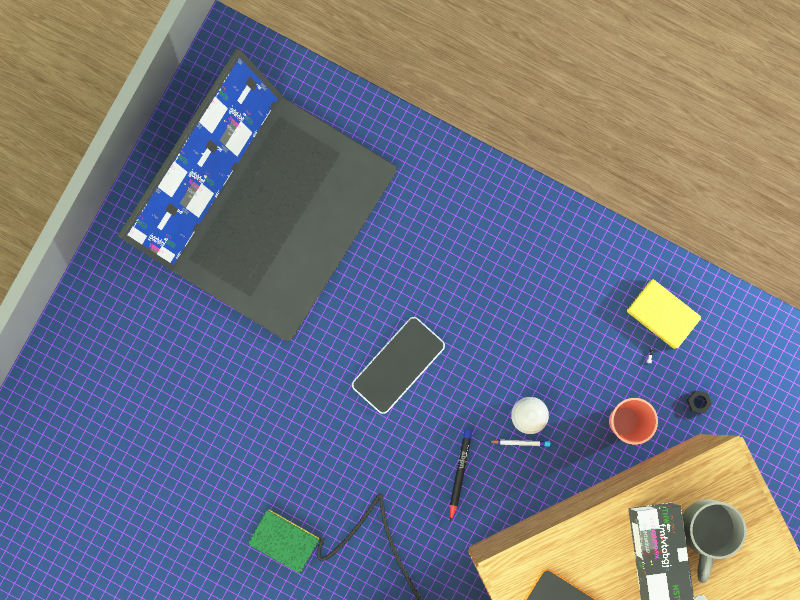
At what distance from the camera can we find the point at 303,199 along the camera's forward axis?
100.08 inches

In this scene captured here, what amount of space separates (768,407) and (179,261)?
93.9cm

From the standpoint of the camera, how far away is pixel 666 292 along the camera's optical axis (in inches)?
99.04

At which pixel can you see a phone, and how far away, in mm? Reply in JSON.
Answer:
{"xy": [398, 365], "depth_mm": 2528}

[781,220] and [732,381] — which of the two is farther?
[781,220]

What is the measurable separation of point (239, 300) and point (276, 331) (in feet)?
0.245

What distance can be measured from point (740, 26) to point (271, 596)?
1.692 meters

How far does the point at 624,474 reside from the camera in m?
2.465

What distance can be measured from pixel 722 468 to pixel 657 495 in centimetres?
9.6

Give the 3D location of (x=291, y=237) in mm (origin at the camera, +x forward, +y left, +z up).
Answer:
(2539, 168, 97)

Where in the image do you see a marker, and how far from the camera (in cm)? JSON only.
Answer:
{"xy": [460, 471], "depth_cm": 251.2}

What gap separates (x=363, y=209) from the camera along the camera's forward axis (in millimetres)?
2542

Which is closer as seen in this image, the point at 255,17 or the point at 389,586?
the point at 389,586

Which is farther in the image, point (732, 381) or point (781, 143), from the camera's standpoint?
point (781, 143)

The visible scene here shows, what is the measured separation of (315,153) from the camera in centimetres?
254.7

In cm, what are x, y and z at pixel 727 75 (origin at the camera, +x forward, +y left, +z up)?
(347.4, -69.4, 47.6)

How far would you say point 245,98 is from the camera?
2.454 m

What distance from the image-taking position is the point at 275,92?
2.528 meters

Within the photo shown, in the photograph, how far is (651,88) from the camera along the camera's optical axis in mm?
3471
